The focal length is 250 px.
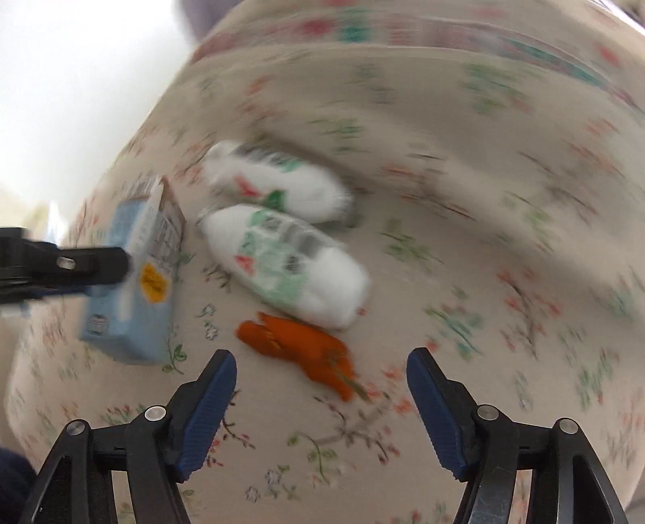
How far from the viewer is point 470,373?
134 mm

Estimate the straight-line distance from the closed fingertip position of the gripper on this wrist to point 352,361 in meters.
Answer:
0.028

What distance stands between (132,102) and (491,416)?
92.3 centimetres

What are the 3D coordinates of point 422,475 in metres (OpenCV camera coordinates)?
(0.055, 0.116, 0.117)

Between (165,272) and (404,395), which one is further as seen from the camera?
(165,272)

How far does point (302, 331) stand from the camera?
148 millimetres

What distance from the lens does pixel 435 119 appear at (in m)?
0.120

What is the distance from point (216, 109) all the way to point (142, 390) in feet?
0.794

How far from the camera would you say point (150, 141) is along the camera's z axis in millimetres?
260

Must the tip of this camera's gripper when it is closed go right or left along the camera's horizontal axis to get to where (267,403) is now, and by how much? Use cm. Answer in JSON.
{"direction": "left", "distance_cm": 3.4}

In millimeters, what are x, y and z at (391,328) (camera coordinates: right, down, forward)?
(38, 33, 151)

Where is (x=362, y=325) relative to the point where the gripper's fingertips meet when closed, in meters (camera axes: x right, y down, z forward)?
(0.021, -0.004, 0.025)

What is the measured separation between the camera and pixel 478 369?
13.3 centimetres

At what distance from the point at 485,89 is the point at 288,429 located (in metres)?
0.209

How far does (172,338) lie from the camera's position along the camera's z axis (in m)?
0.168

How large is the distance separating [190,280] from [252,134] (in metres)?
0.127

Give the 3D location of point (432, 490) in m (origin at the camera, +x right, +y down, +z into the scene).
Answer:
(0.062, 0.126, 0.112)

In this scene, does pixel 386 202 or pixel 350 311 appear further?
pixel 386 202

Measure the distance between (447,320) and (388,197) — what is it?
86 millimetres

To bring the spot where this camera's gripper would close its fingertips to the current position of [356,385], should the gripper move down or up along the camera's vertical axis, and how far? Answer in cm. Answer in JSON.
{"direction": "down", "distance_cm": 2.8}

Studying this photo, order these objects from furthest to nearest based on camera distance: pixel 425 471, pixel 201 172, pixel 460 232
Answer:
1. pixel 201 172
2. pixel 460 232
3. pixel 425 471

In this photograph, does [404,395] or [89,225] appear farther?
[89,225]

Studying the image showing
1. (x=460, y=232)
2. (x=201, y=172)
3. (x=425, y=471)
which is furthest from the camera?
(x=201, y=172)

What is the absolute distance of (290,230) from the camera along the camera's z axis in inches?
5.93

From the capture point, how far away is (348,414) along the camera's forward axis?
137 mm

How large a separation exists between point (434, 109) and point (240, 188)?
129mm

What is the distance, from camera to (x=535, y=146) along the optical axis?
10.5cm
